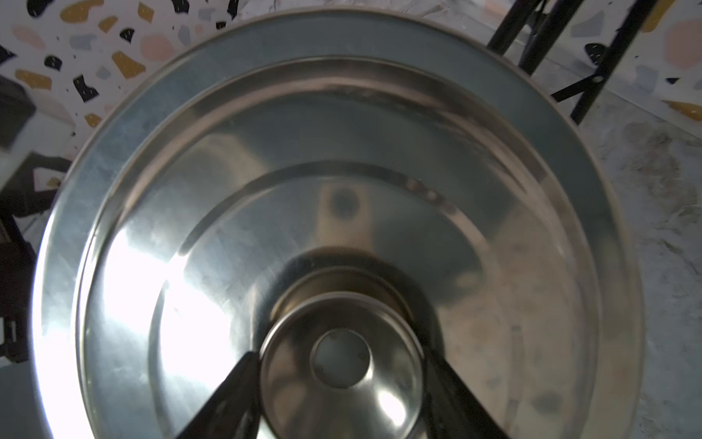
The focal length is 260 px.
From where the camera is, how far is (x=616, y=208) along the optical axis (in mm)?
105

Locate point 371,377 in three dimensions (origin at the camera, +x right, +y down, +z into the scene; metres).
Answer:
(0.007, 0.053, 0.096)

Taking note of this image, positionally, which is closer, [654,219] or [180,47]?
[654,219]

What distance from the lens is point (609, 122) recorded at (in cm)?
38.6

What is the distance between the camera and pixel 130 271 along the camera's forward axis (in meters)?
0.11

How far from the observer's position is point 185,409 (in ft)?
0.36

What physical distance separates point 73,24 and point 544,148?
0.66m

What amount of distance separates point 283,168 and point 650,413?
0.49 metres

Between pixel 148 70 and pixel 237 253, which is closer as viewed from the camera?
pixel 237 253

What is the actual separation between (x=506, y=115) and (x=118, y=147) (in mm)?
157

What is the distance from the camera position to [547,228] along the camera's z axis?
0.11m

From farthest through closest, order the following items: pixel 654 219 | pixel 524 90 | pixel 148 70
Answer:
pixel 148 70, pixel 654 219, pixel 524 90

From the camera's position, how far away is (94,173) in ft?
0.35

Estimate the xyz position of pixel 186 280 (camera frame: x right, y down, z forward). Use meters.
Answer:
(-0.071, 0.025, 0.111)

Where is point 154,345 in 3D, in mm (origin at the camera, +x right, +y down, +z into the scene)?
(-87, 52, 114)

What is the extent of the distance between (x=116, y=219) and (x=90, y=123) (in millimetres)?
582

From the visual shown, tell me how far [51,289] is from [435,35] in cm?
18.6

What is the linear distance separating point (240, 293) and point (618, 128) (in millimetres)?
531

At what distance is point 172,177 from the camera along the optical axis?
0.359ft

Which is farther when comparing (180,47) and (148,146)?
(180,47)

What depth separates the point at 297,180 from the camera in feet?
0.35

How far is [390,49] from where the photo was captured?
98mm

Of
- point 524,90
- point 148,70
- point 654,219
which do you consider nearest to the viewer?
point 524,90
